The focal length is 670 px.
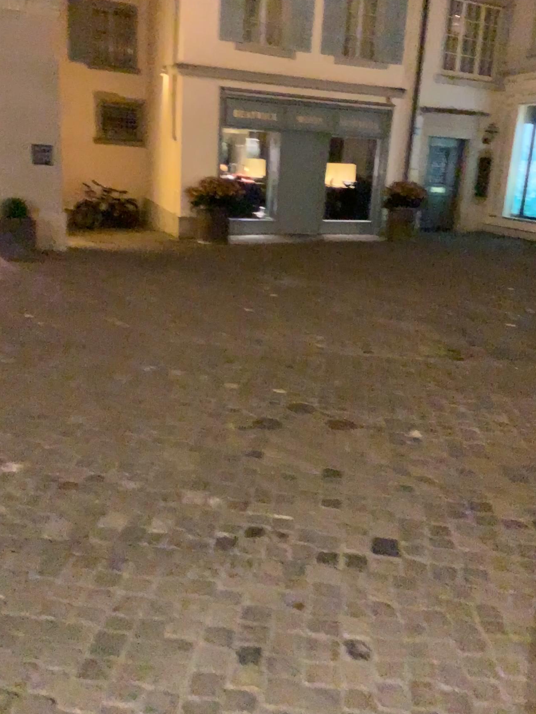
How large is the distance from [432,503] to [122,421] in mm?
1692

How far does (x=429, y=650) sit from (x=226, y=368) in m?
2.81

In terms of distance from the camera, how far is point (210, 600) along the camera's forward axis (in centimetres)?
224

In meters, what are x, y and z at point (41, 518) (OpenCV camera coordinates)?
(-0.91, 0.65, 2.68)

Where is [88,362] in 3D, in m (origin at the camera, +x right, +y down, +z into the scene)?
(-1.23, 0.04, 4.56)

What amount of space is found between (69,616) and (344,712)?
0.90m

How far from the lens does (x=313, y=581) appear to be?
93.2 inches

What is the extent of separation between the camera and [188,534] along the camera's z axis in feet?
8.58

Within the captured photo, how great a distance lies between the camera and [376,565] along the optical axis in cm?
248

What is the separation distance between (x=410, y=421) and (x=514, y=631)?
1.74 m

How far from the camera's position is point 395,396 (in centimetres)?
422

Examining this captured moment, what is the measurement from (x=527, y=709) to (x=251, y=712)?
758mm

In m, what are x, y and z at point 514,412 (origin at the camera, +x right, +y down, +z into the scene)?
(1.50, 0.34, 4.05)

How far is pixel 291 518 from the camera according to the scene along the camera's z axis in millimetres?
2761

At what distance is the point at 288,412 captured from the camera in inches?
152

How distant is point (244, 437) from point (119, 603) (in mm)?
1417

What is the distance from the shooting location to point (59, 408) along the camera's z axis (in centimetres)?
374

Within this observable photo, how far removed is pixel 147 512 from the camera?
9.06 feet
